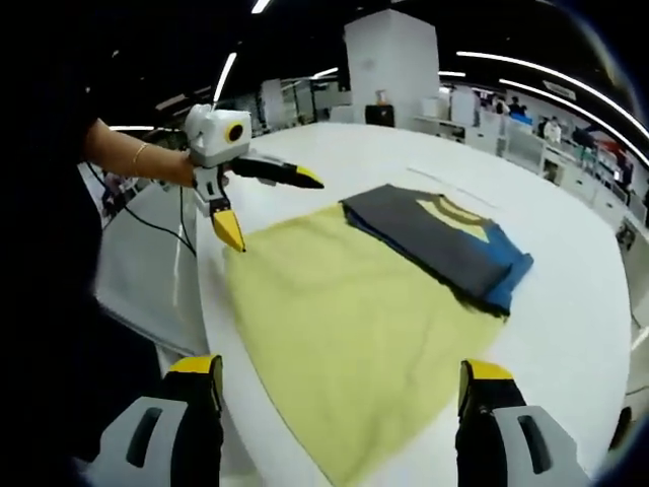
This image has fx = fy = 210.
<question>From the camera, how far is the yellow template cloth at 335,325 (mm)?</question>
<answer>220</answer>
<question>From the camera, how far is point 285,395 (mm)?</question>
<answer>167</answer>
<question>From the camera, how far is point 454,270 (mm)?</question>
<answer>250</answer>
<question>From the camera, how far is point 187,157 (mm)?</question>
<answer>218</answer>
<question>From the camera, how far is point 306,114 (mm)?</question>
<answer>4434</answer>
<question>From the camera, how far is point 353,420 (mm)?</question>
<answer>146</answer>
